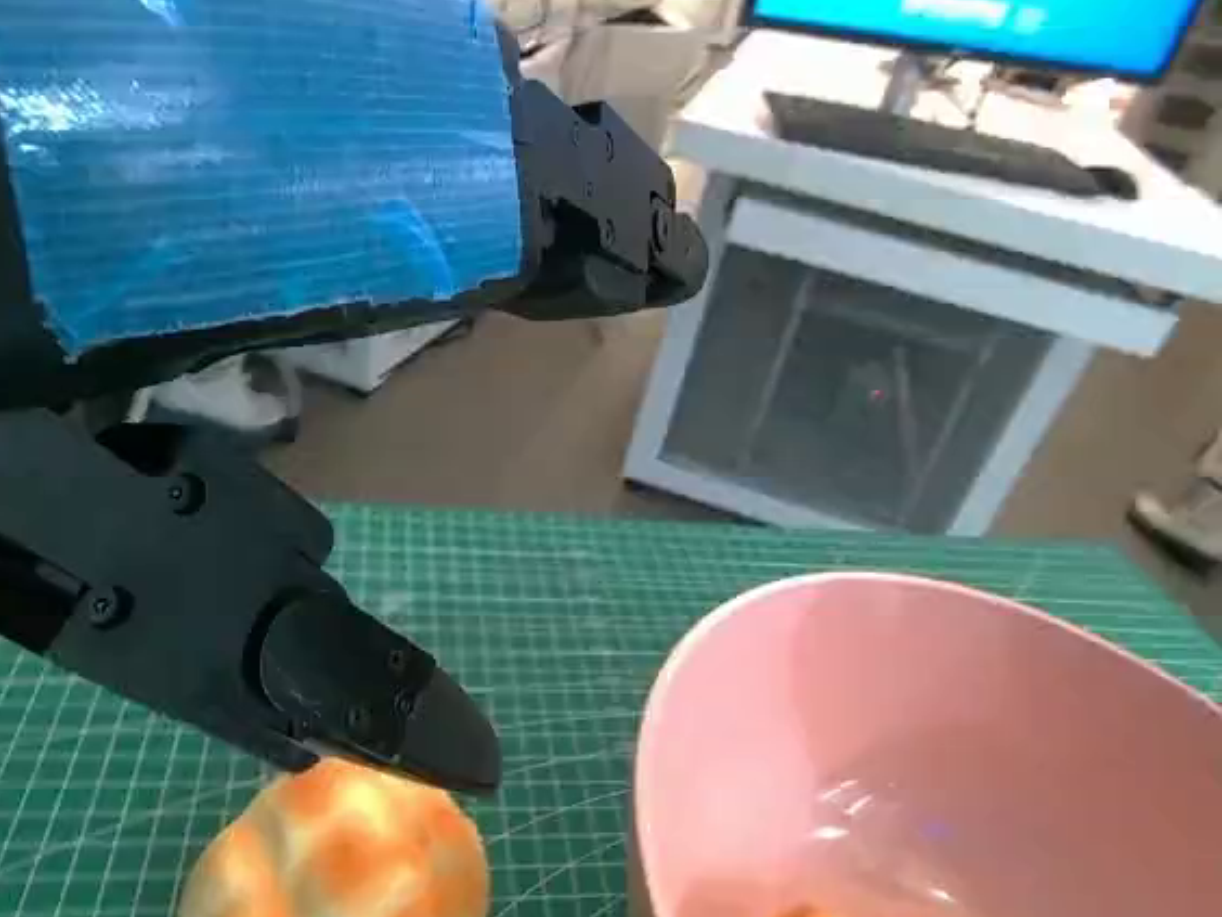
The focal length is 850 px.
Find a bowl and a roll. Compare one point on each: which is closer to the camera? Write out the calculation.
Bowl: at (921, 735), depth ≈ 26.9 cm
Roll: at (341, 850), depth ≈ 21.1 cm
Comparison: 21.1 < 26.9
Closer to the camera: roll
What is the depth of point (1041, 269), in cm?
93.0
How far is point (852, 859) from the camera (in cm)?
26.6
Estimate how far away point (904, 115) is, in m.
1.06
